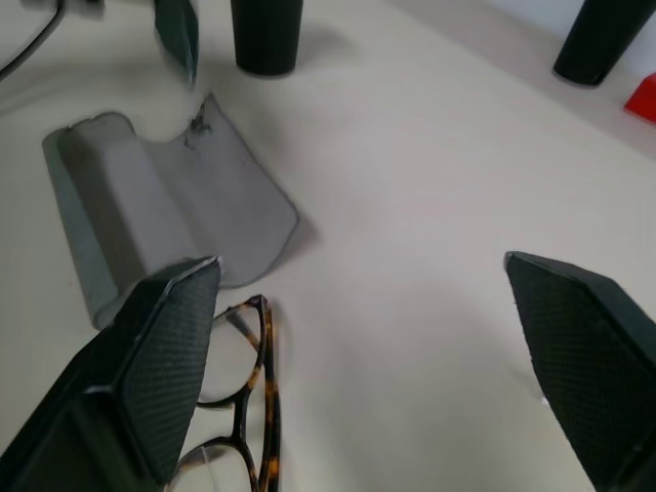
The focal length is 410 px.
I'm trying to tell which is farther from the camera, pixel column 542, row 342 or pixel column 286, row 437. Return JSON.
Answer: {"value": "pixel column 286, row 437"}
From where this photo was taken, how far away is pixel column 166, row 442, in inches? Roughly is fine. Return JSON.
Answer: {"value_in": 3}
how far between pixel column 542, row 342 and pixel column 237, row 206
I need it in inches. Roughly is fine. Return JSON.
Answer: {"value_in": 9}
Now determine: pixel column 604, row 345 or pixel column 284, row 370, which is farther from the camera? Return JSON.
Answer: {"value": "pixel column 284, row 370"}
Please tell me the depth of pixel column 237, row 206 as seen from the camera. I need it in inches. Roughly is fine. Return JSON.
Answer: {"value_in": 11}
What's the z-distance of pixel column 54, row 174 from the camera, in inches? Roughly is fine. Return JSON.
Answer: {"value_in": 10}
